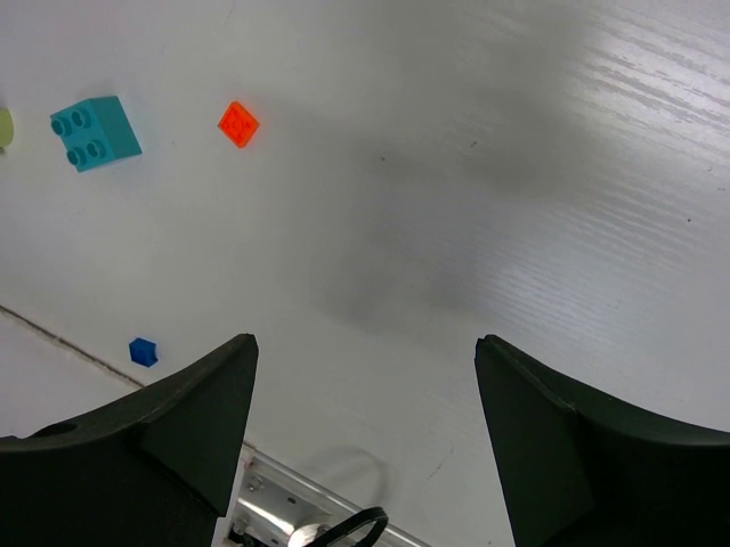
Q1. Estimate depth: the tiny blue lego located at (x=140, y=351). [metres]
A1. The tiny blue lego located at (x=140, y=351) sits about 0.314 metres away.

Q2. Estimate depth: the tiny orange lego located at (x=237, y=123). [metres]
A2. The tiny orange lego located at (x=237, y=123) sits about 0.221 metres away.

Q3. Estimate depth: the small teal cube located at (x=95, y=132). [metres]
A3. The small teal cube located at (x=95, y=132) sits about 0.230 metres away.

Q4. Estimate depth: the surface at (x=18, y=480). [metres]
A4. The surface at (x=18, y=480) sits about 0.049 metres away.

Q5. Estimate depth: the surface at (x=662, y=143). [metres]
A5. The surface at (x=662, y=143) sits about 0.167 metres away.

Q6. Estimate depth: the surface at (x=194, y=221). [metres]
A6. The surface at (x=194, y=221) sits about 0.257 metres away.

